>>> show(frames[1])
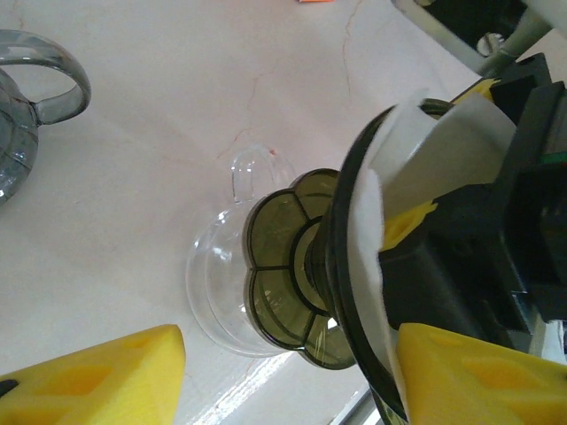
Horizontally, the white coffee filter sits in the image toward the right.
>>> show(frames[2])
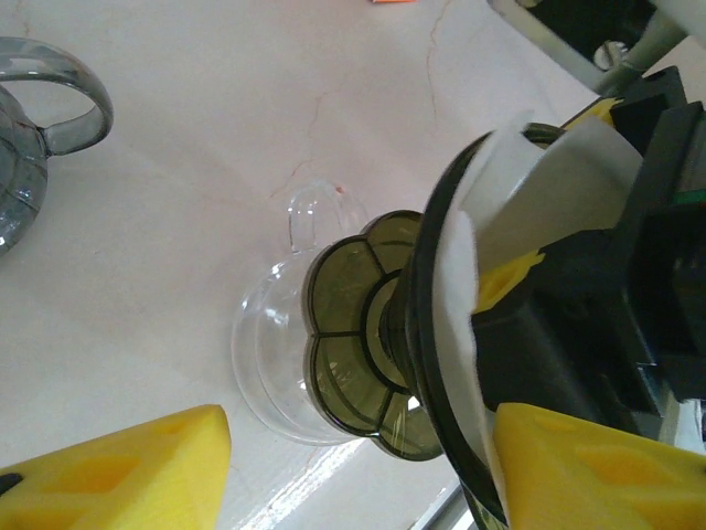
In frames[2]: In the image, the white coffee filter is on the right.
